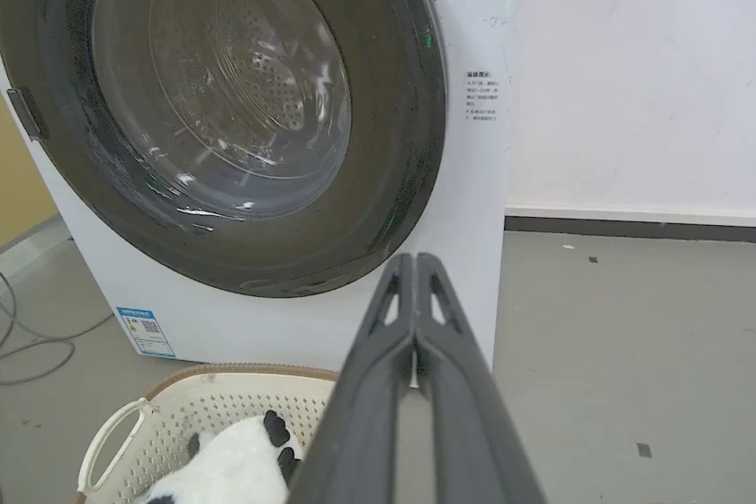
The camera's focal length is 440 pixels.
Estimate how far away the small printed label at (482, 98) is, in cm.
39.6
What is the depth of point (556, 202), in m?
1.04
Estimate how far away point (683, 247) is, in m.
1.00
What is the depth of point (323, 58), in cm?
45.3
